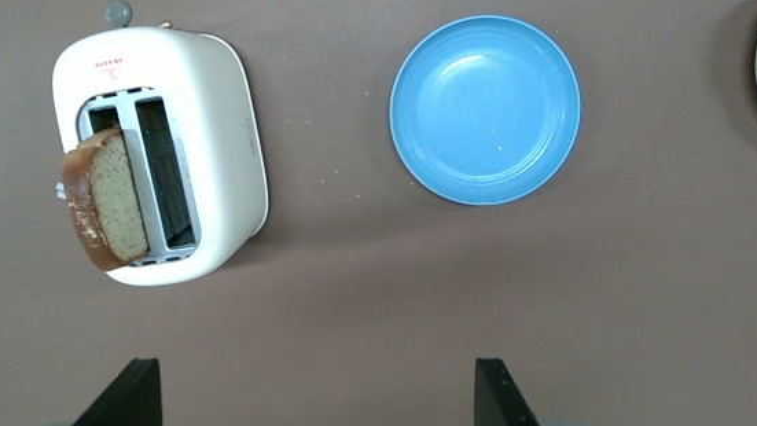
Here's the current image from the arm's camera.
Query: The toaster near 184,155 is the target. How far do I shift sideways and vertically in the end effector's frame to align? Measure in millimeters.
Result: Go 132 millimeters left and 47 millimeters up.
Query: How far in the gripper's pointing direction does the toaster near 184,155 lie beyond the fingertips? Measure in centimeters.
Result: Still 28.6 centimeters.
